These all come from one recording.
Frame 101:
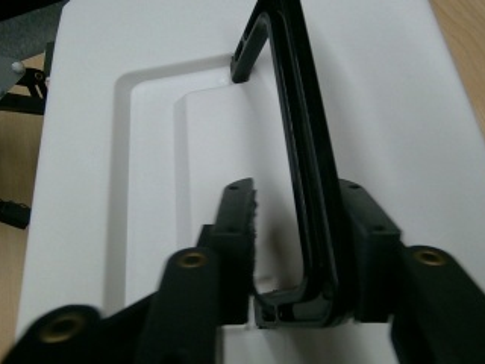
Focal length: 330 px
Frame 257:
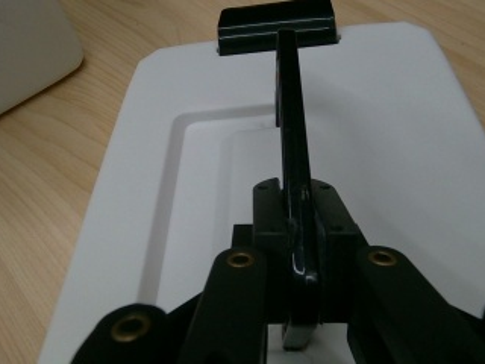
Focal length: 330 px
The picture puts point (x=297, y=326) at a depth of 3.1 inches.
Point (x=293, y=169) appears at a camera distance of 3.6 inches.
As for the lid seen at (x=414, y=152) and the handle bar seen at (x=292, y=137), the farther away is the lid.
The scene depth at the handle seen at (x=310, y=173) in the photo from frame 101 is 3.1 inches.
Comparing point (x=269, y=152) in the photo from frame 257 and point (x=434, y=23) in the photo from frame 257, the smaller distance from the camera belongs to point (x=269, y=152) in the photo from frame 257.
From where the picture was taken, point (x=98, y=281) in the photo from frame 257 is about 6.1 inches away.
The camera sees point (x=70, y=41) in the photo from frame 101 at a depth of 7.7 inches.
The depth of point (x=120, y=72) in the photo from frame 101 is 7.2 inches.
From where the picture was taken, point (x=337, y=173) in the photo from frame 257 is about 6.7 inches away.
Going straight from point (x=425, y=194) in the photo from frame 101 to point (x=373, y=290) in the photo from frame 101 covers 2.7 inches.
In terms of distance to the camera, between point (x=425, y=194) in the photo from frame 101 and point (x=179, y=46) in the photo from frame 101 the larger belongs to point (x=179, y=46) in the photo from frame 101.
